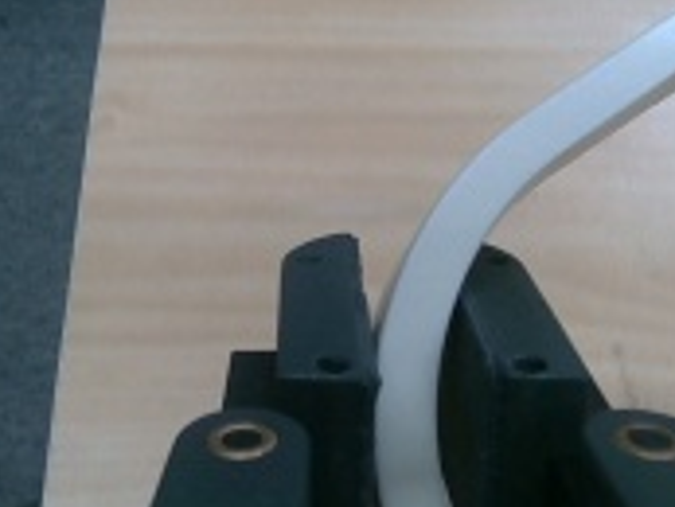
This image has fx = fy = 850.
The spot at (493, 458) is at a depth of 8.0 cm.
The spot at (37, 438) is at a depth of 85.7 cm.
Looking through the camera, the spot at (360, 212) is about 26.1 cm away.
